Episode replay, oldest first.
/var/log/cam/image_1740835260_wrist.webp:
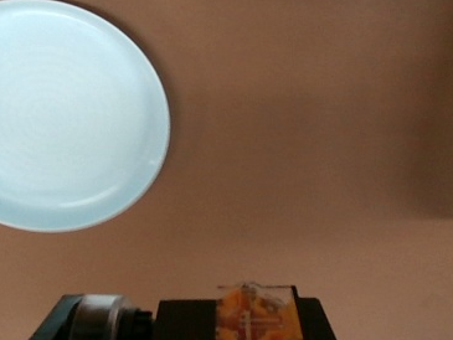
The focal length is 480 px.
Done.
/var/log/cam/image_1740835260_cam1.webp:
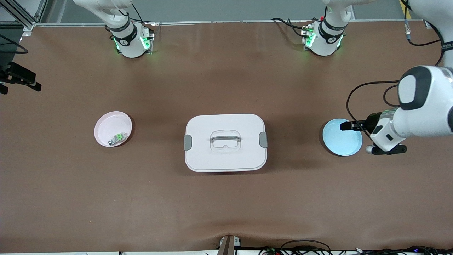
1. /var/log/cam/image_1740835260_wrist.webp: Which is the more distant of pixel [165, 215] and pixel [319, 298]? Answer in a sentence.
Pixel [319, 298] is more distant.
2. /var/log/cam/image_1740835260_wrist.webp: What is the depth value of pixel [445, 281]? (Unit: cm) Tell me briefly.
Roughly 52.2 cm.
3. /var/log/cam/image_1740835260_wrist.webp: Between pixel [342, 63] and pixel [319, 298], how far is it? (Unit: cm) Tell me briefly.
Around 24.7 cm, point to point.
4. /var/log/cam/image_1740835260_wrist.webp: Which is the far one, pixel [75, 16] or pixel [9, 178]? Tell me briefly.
Farther: pixel [9, 178]
